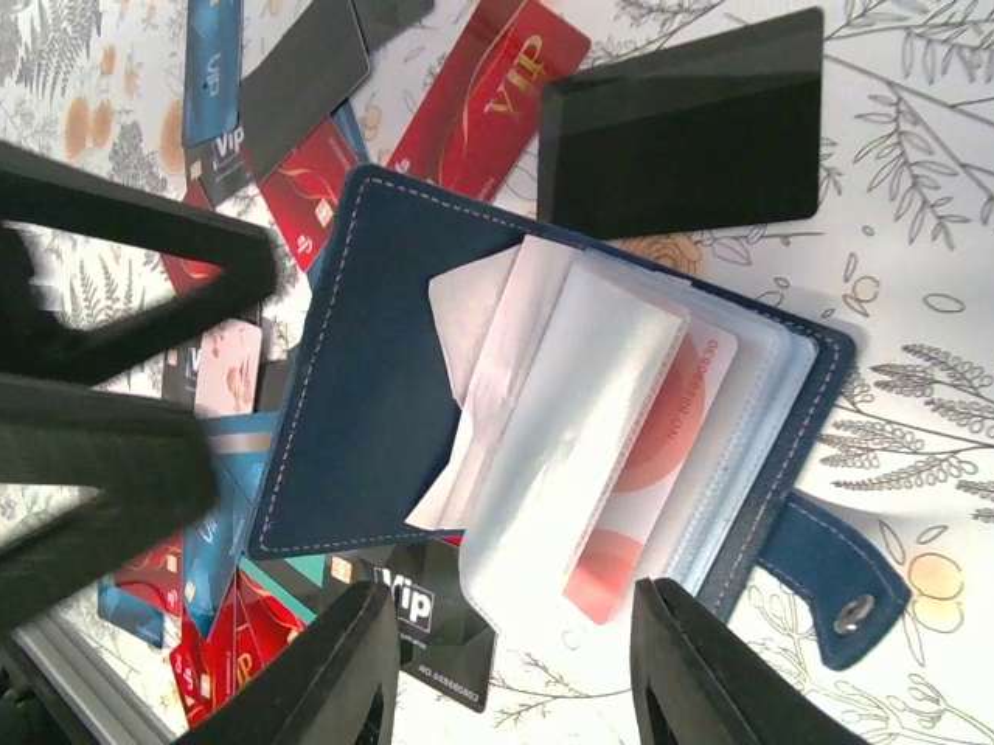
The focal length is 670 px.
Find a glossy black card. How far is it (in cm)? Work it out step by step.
Location: (677, 128)
Edge pixels: (540, 142), (819, 112)
Span in the image = sqrt((819 - 540)^2 + (142 - 112)^2) = 281 px
Actual span ≈ 8.4 cm
Distance = focal length * actual span / span in the image = 670 * 8.4 / 281 = 20.0 cm
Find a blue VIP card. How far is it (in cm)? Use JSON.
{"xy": [238, 433], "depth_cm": 31.1}
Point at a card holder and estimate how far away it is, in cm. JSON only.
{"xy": [371, 412], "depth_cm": 17.8}
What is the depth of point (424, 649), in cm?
24.0
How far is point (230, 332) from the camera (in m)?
0.319
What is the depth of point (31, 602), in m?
0.087
